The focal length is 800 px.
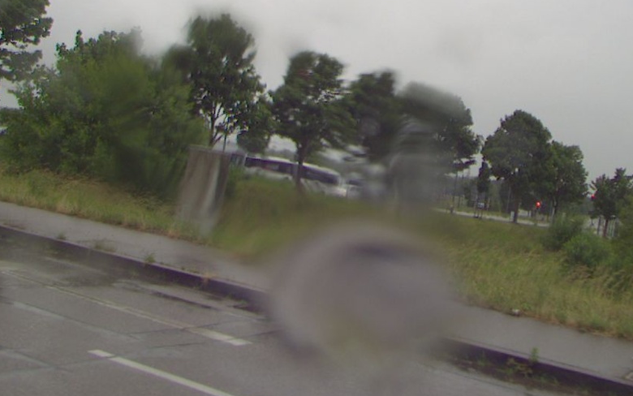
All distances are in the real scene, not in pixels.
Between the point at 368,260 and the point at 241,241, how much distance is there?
6.50 ft

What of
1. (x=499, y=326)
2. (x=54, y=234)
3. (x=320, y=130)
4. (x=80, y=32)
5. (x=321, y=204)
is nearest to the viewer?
(x=499, y=326)

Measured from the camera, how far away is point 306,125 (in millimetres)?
52881

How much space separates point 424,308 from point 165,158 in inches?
877

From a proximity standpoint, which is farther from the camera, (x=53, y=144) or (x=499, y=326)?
(x=53, y=144)

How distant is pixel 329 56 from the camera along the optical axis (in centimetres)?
5511

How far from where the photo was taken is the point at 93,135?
101 ft

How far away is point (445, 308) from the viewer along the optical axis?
9819mm

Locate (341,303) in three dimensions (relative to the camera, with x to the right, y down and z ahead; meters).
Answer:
(0.28, 1.15, 9.18)

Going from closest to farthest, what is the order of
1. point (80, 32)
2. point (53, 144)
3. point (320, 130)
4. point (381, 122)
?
point (53, 144) < point (80, 32) < point (320, 130) < point (381, 122)

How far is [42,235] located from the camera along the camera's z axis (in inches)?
451

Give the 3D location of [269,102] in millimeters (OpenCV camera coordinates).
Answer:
(-3172, -6302, 54586)

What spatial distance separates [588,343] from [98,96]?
24.2m

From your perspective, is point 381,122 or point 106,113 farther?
point 381,122

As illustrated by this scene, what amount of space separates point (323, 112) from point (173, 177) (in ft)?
78.7

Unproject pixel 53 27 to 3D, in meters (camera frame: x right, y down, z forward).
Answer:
(-11.86, -7.41, 36.10)

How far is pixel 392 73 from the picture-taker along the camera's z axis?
61658mm

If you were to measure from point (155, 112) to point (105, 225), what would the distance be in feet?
60.4

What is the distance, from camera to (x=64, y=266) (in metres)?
9.95

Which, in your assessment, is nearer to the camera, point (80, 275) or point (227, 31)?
point (80, 275)

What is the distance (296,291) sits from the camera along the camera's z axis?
30.0 feet

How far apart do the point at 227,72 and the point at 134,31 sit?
682cm

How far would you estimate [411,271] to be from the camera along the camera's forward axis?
38.5 ft
